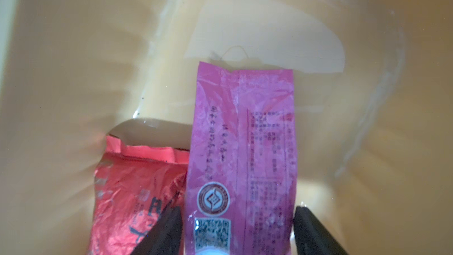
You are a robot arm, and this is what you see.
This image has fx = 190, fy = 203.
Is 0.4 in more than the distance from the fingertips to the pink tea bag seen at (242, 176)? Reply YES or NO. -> NO
